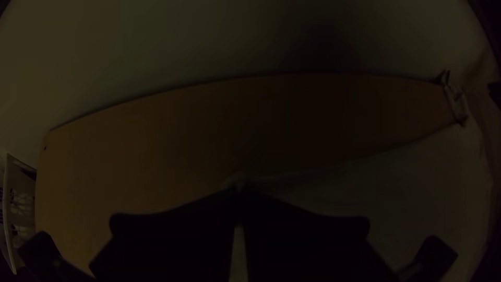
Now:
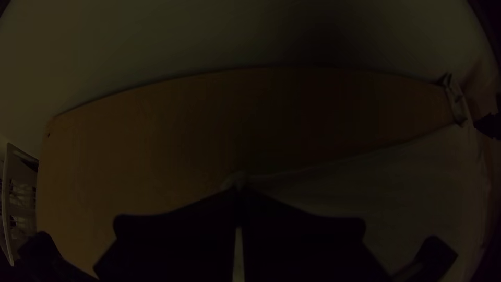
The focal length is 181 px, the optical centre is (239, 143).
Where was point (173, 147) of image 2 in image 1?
[157, 163]
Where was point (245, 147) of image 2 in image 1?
[228, 162]
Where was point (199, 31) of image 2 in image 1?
[182, 42]
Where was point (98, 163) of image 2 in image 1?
[90, 178]
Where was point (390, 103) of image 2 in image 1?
[385, 106]
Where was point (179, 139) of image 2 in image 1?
[164, 155]
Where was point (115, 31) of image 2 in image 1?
[99, 46]
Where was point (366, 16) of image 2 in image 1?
[357, 15]
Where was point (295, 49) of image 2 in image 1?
[283, 54]
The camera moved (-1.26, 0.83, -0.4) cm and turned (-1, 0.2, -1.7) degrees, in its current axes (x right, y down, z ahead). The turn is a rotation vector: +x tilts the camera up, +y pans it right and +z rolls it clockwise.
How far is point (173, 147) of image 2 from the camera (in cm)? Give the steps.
Match in image 1: (157, 163)
Lens distortion: too large to triangulate
Depth: about 13.3 cm
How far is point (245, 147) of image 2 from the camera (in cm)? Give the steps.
Match in image 1: (228, 162)
Lens distortion: small
Without the rotation = (228, 162) rotated by (1, -0.2, 1.7) degrees = (227, 158)
Shift in x = 227 - 245 = -18 px
Pixels from centre = 227 - 239 = -12 px
Depth = (focal length * move right - pixels from centre * move ahead) / shift = (181 * (-1.26) - (-12) * (-0.4)) / (-18) = (-228.06 - 4.8) / (-18) = -232.86 / (-18) = 12.9 cm
